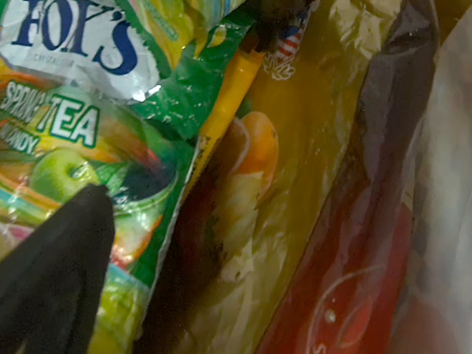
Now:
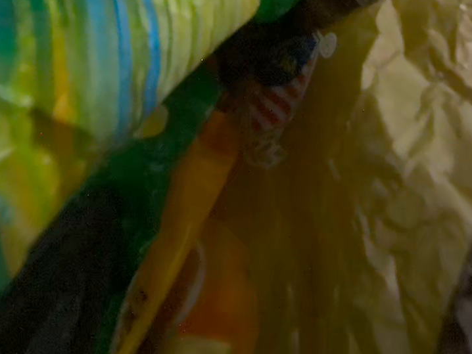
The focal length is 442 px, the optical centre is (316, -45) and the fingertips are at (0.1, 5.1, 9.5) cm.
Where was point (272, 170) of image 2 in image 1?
[287, 80]
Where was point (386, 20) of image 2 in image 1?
out of view
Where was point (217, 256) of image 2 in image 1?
[255, 130]
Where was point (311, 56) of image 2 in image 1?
[307, 13]
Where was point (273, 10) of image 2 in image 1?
out of view
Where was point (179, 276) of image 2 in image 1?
[227, 131]
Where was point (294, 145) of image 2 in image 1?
[299, 63]
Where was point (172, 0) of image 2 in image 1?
out of view
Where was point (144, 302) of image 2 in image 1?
[208, 141]
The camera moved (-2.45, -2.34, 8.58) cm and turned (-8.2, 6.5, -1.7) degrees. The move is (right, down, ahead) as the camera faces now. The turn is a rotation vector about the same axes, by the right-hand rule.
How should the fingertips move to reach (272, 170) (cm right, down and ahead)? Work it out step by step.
Same point in image 1: (287, 80)
Lens distortion: small
Without the rotation = (287, 80) rotated by (8.2, -6.5, 1.7) degrees = (235, 13)
Disparity in y = 13 - 170 = -157 px
Pixels from centre = 13 - (-45) = 58 px
Depth = (focal length * move down - pixels from centre * move ahead) / disparity = (442 * (-2.34) - 58 * 8.58) / (-157) = (-1034.28 - 497.64) / (-157) = -1531.92 / (-157) = 9.8 cm
Right of the camera ~ -1.0 cm
Down from the camera ~ 4.4 cm
From the fingertips = (right, down, depth) - fingertips = (-1.0, 4.4, 9.8) - (0.1, 5.1, 9.5) = (-1.1, -0.7, 0.3) cm
Between the fingers? yes
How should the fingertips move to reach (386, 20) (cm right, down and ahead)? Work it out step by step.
Same point in image 1: out of view, so can't triangulate
Estimated depth ~ 8.5 cm
Right of the camera = (x - centre x) * depth / focal length = (386 - 316) * 8.5 / 442 = 1.3 cm
Down from the camera = (y - centre y) * depth / focal length = (20 - (-45)) * 8.5 / 442 = 1.2 cm
From the fingertips = (right, down, depth) - fingertips = (1.3, 1.2, 8.5) - (0.1, 5.1, 9.5) = (1.2, -3.9, -1.0) cm
Between the fingers? no
